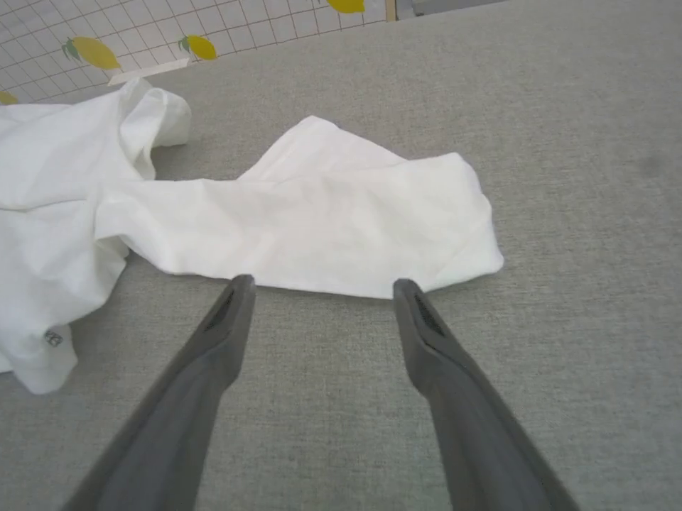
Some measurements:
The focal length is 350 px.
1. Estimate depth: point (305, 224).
0.171 meters.
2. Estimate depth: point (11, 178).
0.205 meters.
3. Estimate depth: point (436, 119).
0.220 meters.
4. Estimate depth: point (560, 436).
0.134 meters.
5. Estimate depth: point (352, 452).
0.138 meters.
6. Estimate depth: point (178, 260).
0.180 meters.
